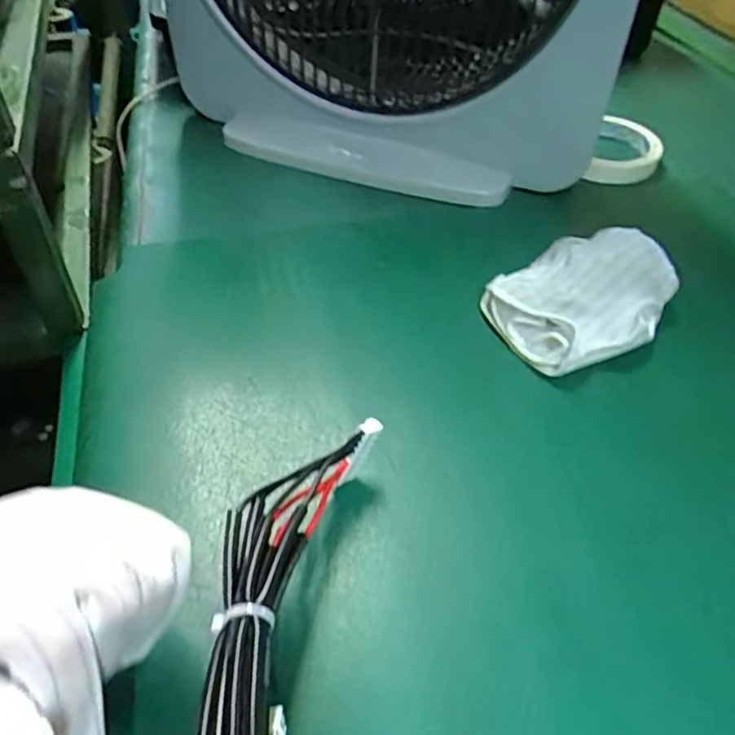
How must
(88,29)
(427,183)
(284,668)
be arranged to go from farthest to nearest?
(88,29)
(427,183)
(284,668)

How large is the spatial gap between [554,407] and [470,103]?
0.252m

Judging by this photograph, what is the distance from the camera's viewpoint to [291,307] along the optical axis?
429 millimetres

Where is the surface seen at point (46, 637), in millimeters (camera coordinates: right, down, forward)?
(-89, 75, 175)

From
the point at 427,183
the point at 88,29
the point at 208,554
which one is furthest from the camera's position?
the point at 88,29

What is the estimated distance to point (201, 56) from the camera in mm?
532

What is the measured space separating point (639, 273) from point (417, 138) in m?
0.216

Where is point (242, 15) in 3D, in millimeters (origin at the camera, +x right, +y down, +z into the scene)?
(-98, -274, 492)

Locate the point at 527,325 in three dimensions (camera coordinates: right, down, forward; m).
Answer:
(0.098, -0.026, 0.385)

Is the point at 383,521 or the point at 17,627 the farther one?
the point at 383,521

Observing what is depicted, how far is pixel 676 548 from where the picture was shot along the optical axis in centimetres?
32.9

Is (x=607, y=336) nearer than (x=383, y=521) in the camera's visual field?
No

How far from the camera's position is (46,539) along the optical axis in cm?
19.9

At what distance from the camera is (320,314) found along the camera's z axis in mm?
425

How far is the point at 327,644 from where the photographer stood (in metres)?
0.269

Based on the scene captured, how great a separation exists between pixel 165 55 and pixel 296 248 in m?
0.381

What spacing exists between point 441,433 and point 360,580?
4.35 inches

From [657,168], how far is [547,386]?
29.0cm

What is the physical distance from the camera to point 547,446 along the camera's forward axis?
358mm

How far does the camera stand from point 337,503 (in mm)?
324

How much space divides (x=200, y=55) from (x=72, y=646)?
1.622ft

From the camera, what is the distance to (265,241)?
0.469 meters

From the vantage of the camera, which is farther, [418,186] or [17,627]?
[418,186]
